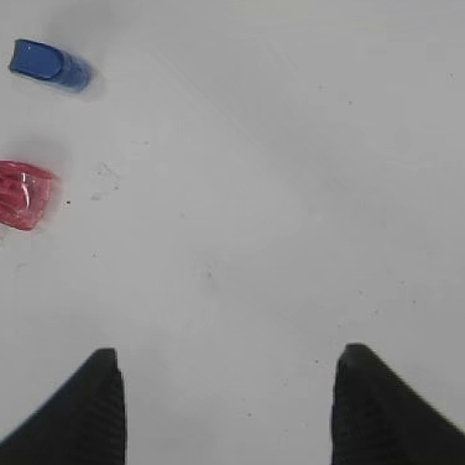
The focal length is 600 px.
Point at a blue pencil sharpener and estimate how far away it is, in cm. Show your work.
Location: (43, 62)
Edges: (14, 53), (89, 77)
Apparent span = √((89 − 14)² + (77 − 53)²) = 79 px
Actual span ≈ 4.2 cm
Distance from the camera = focal length × actual span ÷ apparent span = 600 × 4.2 ÷ 79 = 31.9 cm
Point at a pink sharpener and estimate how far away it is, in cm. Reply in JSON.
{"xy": [10, 188], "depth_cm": 35.3}
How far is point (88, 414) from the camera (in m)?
0.091
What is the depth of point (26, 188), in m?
0.353
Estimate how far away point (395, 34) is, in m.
0.336
